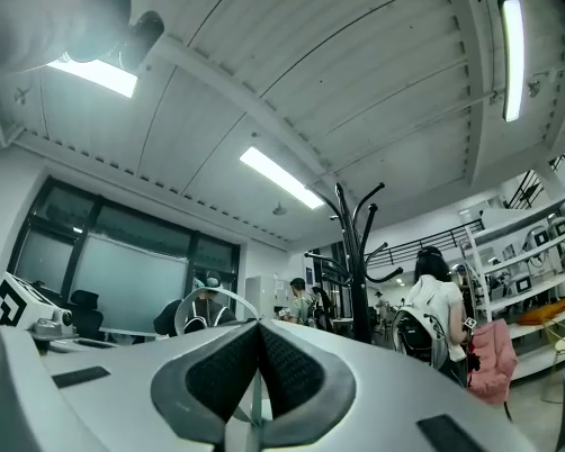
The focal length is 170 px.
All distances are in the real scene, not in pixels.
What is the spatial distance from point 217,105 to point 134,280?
2596 millimetres

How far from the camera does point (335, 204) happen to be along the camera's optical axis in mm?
2776

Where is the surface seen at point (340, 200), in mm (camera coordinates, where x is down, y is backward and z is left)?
(-98, -648, -224)

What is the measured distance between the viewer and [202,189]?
2279 millimetres

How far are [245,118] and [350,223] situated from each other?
4.710 feet

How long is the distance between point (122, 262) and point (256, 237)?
7.815ft

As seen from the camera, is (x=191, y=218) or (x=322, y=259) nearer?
(x=322, y=259)

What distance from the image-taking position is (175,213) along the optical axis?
2340 millimetres

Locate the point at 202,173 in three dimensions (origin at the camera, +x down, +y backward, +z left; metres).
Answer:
(-0.696, -2.010, 1.029)

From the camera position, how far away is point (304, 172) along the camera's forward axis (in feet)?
6.929

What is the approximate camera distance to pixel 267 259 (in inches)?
137.60

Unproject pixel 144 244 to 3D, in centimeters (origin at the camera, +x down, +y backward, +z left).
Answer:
(27.9, -216.9, 218.0)

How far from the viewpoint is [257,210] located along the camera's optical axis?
112.36 inches

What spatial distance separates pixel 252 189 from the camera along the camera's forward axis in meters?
2.358

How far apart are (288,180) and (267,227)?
1.797m

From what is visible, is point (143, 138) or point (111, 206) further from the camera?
point (111, 206)

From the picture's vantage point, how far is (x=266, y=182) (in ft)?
7.375

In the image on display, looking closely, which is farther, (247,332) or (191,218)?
(191,218)

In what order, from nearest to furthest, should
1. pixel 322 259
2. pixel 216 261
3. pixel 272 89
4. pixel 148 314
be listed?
pixel 322 259 < pixel 272 89 < pixel 148 314 < pixel 216 261

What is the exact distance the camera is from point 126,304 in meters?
1.701

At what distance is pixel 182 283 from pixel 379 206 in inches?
142.03

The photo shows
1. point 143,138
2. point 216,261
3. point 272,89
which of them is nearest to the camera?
point 272,89

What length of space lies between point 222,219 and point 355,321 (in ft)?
8.985
